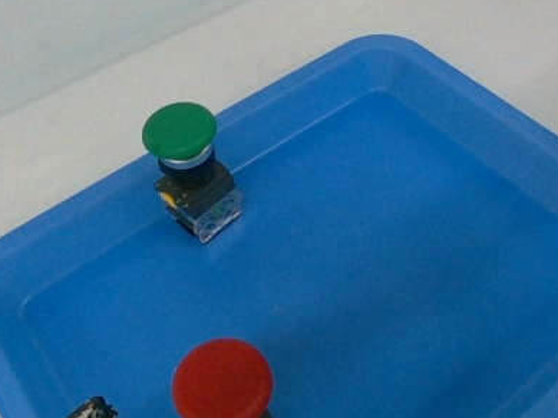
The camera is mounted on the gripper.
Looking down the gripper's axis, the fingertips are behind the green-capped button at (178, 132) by 210 mm.
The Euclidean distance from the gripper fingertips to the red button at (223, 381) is 124 mm.
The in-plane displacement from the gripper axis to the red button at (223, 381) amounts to 39 mm left and 71 mm down.
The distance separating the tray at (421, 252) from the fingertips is 242 mm.
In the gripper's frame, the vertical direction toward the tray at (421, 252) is down.
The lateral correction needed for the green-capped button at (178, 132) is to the left.
